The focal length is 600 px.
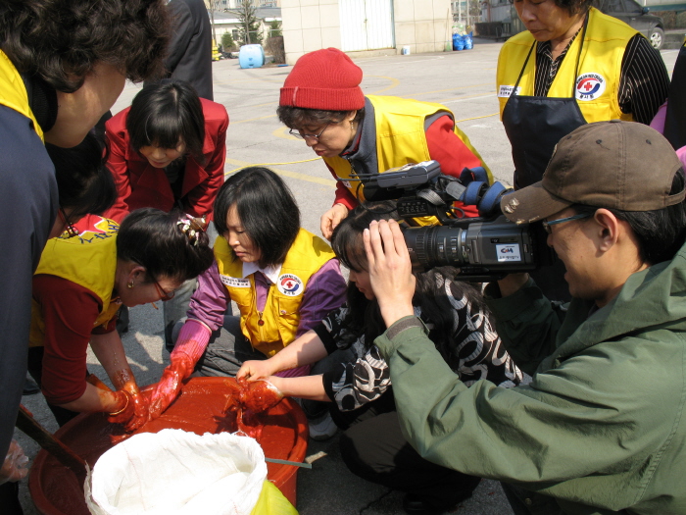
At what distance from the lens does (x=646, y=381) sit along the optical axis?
1067mm

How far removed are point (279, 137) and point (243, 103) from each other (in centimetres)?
401

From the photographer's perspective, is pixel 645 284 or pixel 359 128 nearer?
pixel 645 284

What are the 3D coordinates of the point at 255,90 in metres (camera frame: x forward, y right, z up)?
(13.61, -2.00, 3.80)

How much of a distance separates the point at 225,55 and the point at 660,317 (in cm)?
2977

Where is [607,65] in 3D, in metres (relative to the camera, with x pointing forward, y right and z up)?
(2.16, 0.96, 0.70)

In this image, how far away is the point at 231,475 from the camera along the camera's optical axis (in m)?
1.62

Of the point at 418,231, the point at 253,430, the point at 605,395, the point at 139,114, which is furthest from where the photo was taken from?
the point at 139,114

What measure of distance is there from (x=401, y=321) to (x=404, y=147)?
111 centimetres

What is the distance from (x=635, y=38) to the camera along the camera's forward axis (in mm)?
2178

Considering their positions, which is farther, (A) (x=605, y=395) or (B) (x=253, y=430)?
(B) (x=253, y=430)

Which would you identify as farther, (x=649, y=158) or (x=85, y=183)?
(x=85, y=183)

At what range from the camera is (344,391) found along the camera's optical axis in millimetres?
2033

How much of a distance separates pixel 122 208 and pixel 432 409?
2144 mm

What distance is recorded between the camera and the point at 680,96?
2.03m

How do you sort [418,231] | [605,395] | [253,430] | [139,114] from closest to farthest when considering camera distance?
[605,395] < [418,231] < [253,430] < [139,114]

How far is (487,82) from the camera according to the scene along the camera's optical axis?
1166 cm

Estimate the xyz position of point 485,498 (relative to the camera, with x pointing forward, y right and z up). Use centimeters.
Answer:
(205, 49, -83)

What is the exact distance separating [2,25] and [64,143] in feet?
0.81

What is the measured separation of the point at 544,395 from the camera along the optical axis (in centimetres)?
114

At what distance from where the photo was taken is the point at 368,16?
21.0 m

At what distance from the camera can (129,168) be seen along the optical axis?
2910 millimetres

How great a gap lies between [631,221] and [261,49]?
21.2m
